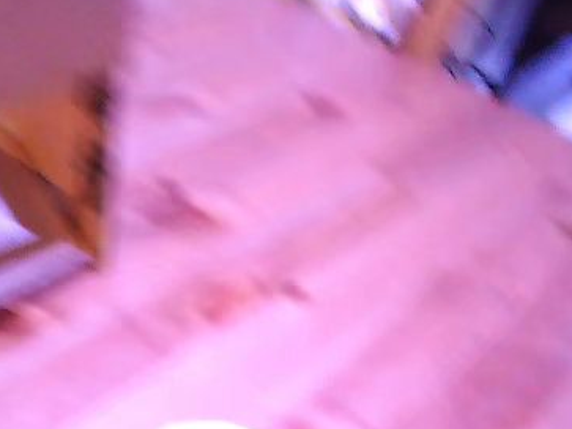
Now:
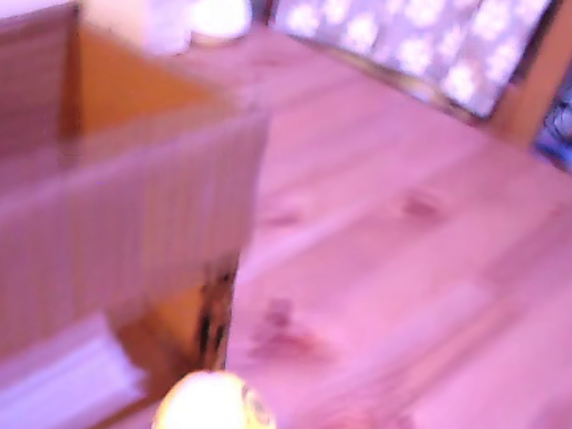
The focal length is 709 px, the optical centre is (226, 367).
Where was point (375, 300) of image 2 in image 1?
[270, 180]
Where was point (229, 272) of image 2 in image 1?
[108, 115]
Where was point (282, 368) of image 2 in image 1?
[172, 235]
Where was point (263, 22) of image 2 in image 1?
out of view
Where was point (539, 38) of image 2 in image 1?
out of view
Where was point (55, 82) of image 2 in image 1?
out of view
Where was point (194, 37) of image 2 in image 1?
out of view
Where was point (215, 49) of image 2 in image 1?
out of view
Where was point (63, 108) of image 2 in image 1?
out of view
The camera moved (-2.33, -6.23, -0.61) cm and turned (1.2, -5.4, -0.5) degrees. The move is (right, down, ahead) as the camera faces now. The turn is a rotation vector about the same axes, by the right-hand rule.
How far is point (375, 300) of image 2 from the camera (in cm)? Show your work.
Match in image 1: (270, 180)
Lens distortion: small
Without the rotation = (270, 180) rotated by (-1.2, 5.4, 0.5) degrees = (339, 195)
Parallax in y = 195 - 300 = -105 px
Pixels from centre = 195 - 367 = -172 px
Depth = (focal length * move down - pixels from centre * move ahead) / parallax = (709 * (-6.23) - (-172) * (-0.61)) / (-105) = (-4417.07 - 104.92) / (-105) = -4521.99 / (-105) = 43.1 cm
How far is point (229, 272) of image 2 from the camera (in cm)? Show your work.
Match in image 1: (108, 115)
Lens distortion: small
Without the rotation = (108, 115) rotated by (-1.2, 5.4, 0.5) degrees = (178, 134)
Parallax in y = 134 - 272 = -138 px
Pixels from centre = 134 - 367 = -233 px
Depth = (focal length * move down - pixels from centre * move ahead) / parallax = (709 * (-6.23) - (-233) * (-0.61)) / (-138) = (-4417.07 - 142.13) / (-138) = -4559.2 / (-138) = 33.0 cm
